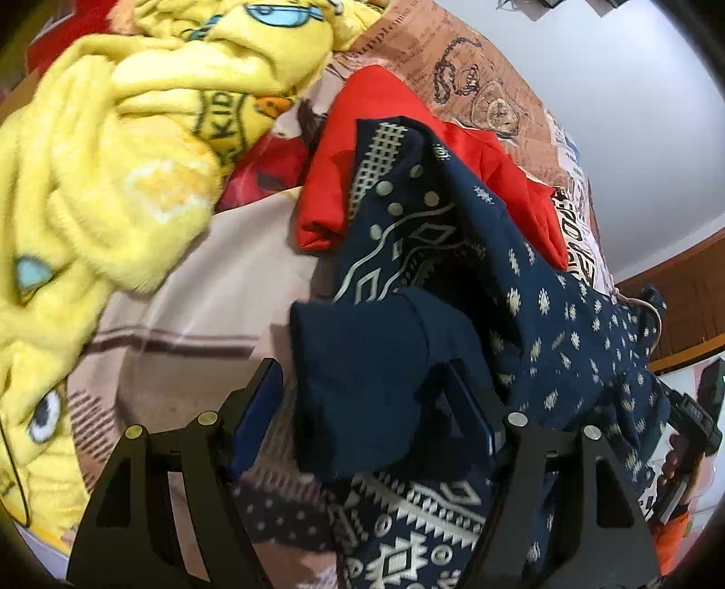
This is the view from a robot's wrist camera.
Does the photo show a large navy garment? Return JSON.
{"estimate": true}
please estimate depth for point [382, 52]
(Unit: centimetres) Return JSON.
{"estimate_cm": 26.0}
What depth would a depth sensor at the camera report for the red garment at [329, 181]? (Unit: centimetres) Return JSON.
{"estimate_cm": 15.3}
